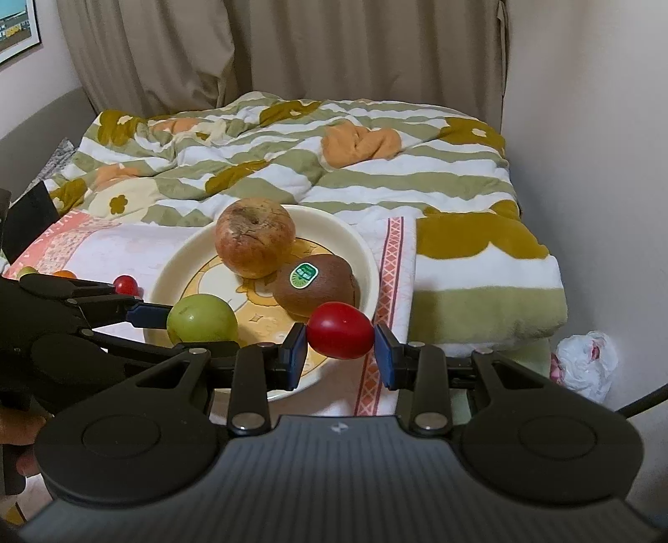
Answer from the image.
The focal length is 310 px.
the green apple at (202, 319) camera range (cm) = 20
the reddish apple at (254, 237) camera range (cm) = 24
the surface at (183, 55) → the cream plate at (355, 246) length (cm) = 143
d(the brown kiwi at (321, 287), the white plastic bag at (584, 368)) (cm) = 54
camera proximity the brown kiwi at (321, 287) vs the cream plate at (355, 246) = brown kiwi
